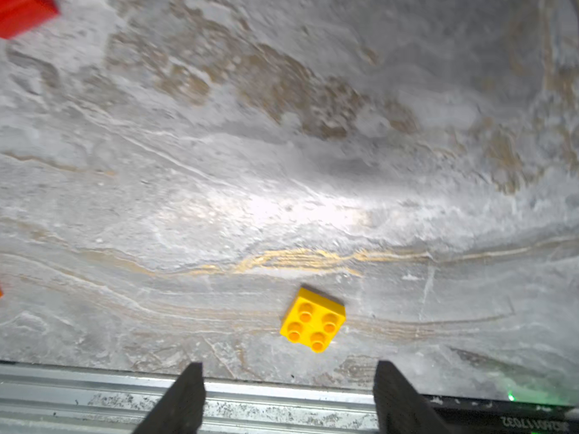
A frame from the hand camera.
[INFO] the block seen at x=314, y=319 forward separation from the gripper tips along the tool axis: 0.069 meters
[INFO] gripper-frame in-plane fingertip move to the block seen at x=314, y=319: 0.012 meters right / 0.043 meters down
